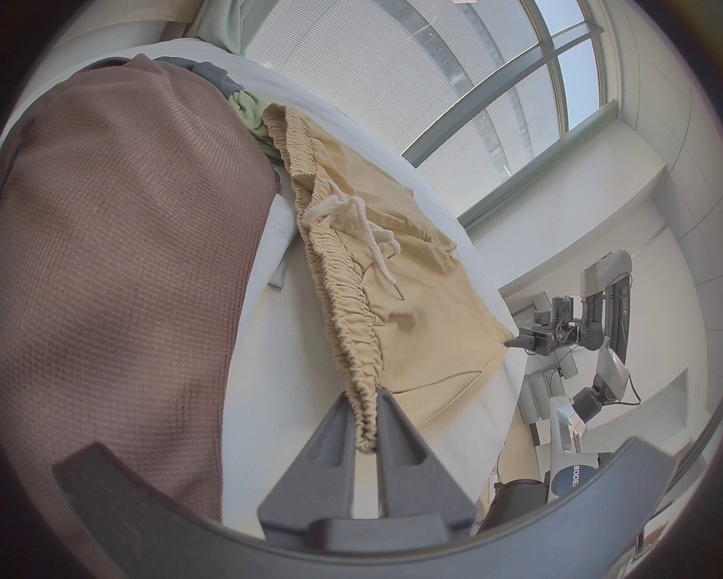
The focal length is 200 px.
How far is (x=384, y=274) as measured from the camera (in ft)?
0.472

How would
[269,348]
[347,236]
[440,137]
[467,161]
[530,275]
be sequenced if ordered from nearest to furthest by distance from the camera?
[269,348], [347,236], [440,137], [467,161], [530,275]

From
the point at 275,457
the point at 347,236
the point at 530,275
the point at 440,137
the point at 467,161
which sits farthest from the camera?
the point at 530,275

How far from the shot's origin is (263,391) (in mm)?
88

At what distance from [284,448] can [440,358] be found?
16.2 centimetres

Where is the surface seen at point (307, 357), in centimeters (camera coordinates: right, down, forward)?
(-3.4, 4.1, 11.4)

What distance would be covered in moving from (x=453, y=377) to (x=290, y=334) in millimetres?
169

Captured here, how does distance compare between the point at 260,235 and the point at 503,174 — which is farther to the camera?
the point at 503,174

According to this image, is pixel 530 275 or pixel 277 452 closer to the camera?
pixel 277 452

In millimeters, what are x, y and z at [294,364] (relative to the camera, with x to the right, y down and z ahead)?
(-39, 44, 106)

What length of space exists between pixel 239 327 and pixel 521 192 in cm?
244.3

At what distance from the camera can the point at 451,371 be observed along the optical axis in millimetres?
187

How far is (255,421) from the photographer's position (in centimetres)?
7.7

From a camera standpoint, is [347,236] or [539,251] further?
[539,251]

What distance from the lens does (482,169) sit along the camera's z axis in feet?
4.783

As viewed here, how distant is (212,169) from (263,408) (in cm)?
14.1

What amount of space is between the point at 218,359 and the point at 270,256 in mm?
75

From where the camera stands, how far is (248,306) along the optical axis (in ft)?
0.332

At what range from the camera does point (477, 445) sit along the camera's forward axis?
183mm

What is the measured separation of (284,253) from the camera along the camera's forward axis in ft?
0.451

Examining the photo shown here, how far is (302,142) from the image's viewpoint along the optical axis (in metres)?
0.152

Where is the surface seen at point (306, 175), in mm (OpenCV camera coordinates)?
(-42, -87, 133)

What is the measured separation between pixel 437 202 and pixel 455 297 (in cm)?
86.7
